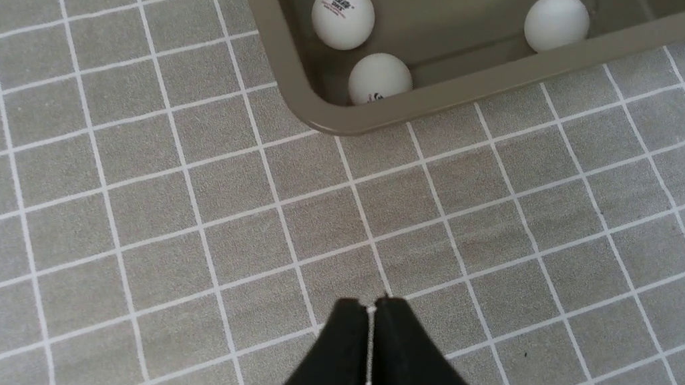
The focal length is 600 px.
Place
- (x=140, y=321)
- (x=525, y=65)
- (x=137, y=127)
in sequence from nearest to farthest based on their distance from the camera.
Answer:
1. (x=525, y=65)
2. (x=140, y=321)
3. (x=137, y=127)

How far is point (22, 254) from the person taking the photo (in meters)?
0.353

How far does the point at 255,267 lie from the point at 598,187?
22.3 cm

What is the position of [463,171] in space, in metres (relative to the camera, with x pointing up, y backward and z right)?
(0.014, -0.382, 0.077)

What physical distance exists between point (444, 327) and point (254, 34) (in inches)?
8.86

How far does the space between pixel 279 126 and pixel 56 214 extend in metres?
0.141

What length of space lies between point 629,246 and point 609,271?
2.2 centimetres

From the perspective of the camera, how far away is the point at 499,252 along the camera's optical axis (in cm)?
36.9

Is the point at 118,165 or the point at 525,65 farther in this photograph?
the point at 118,165

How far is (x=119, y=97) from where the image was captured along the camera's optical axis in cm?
38.5

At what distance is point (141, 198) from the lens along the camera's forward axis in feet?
1.201

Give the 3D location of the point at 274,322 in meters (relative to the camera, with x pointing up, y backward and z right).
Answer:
(-0.075, -0.349, -0.039)

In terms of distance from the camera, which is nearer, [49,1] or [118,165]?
[118,165]

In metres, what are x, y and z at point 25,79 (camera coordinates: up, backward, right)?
(0.071, -0.385, -0.198)

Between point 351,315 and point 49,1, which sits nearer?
point 351,315

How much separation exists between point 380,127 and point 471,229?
112 mm

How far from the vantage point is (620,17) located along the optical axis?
41.7 centimetres

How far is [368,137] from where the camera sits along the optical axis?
1.264ft

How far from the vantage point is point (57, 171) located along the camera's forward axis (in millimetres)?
369

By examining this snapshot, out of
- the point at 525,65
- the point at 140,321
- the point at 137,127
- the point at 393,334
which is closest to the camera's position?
the point at 393,334

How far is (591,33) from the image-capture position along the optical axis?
16.18 inches

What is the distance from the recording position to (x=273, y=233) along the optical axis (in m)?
0.364

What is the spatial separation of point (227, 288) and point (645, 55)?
1.052ft
